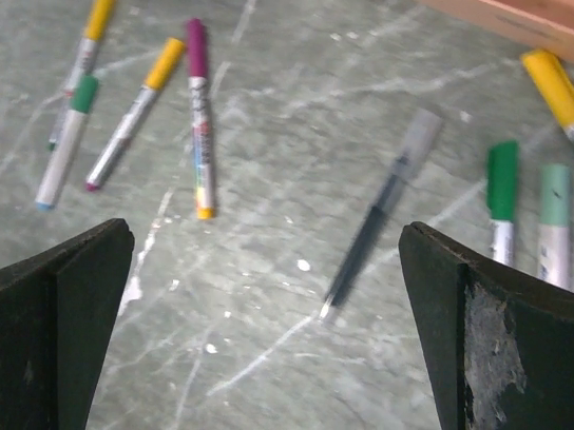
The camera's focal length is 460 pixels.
Question: Along the approach axis only, how far from the fingertips to the purple cap at pixel (x=194, y=26)? Tell me briefly.
Answer: Approx. 21 cm.

Question: How far should I advance the hand so its fingertips are level with the yellow cap at pixel (x=549, y=76)? Tell me briefly.
Answer: Still 10 cm.

Question: what sideways move puts the gripper in line with the purple cap at pixel (x=194, y=26)? Tell me briefly.
Answer: Something like 6 cm to the left.

Question: How far apart sideways are the gripper tips and the yellow cap at pixel (x=549, y=76), and in what direction? Tell me briefly.
Answer: Probably 14 cm to the right.

